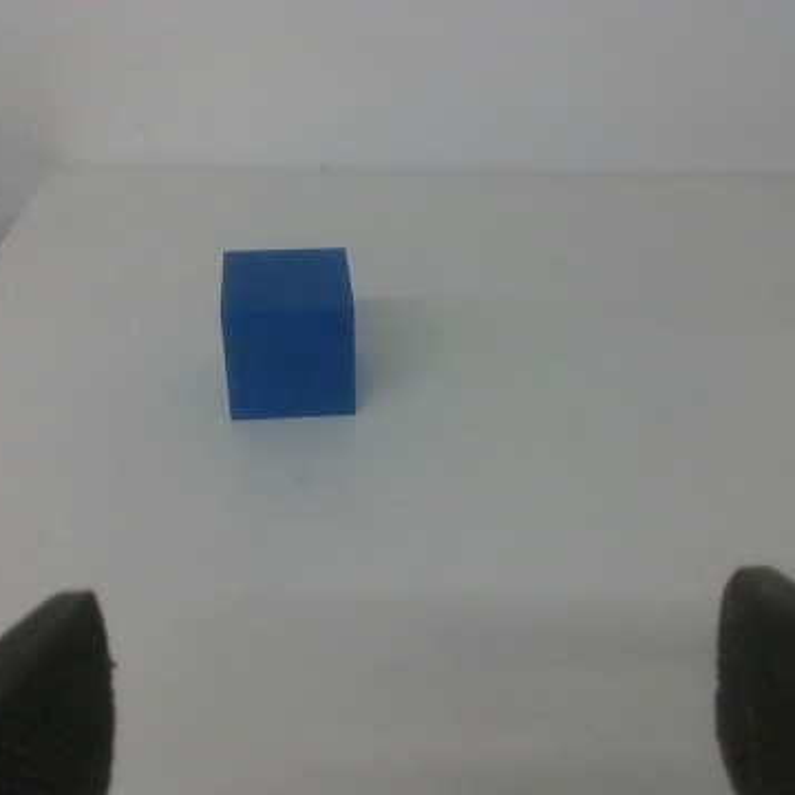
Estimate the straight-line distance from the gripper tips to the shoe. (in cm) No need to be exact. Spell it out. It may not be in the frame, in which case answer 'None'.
None
